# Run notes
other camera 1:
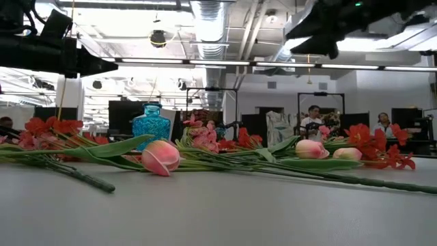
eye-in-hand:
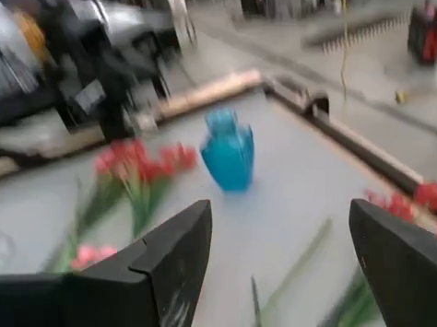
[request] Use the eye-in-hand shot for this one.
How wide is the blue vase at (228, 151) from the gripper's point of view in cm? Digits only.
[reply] 8.3
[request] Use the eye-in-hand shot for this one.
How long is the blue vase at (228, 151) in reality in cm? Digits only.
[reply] 13.6
